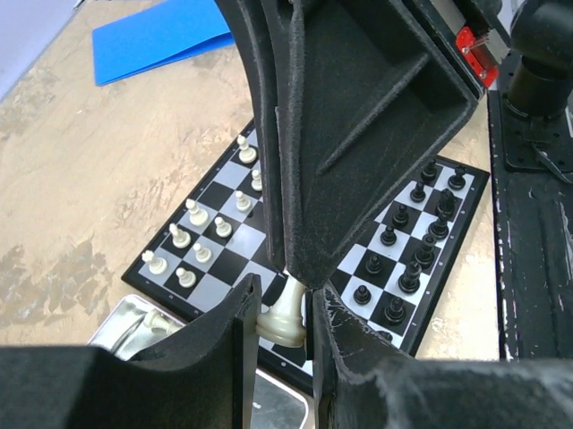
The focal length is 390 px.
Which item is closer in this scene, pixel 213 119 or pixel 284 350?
pixel 284 350

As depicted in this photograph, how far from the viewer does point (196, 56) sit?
23.78 inches

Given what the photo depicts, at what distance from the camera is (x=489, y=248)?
0.37 meters

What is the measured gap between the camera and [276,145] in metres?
0.13

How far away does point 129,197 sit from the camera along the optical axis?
18.58 inches

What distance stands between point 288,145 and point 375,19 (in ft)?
0.15

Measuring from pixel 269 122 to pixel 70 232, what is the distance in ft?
1.35

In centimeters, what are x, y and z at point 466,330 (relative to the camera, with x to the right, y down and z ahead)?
(16.0, 10.3, 32.9)

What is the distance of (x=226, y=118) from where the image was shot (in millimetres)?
520

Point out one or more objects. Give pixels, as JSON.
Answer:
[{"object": "board", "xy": [354, 259]}]

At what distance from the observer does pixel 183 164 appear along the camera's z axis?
0.49 meters

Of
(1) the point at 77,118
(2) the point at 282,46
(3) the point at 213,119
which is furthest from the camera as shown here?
(1) the point at 77,118

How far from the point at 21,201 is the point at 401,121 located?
0.52 meters

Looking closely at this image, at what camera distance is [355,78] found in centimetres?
12.0

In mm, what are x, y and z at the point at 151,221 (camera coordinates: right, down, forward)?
(-153, 8, 447)

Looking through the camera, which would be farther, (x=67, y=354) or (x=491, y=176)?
(x=491, y=176)

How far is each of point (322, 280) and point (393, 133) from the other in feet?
0.17

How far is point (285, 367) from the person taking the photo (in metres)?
0.32
